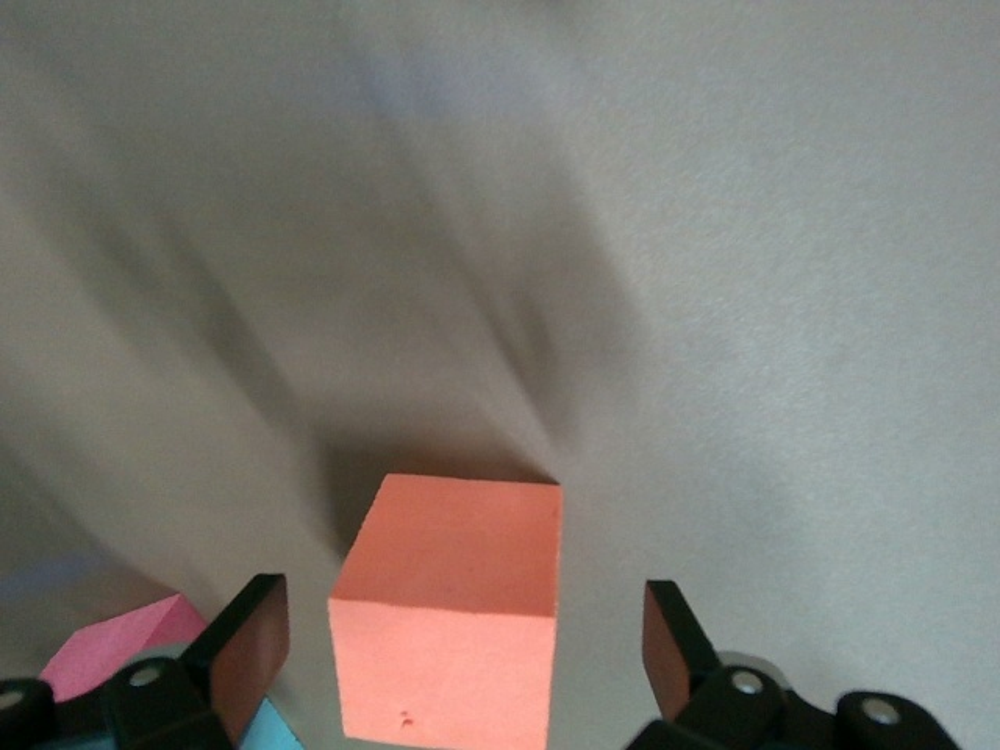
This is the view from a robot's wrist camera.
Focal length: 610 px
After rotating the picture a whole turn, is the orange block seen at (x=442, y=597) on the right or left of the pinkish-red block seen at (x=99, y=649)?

right

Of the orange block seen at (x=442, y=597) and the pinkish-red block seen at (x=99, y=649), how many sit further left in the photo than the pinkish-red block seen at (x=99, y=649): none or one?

none

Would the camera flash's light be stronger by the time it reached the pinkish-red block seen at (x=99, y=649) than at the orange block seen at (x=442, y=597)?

no

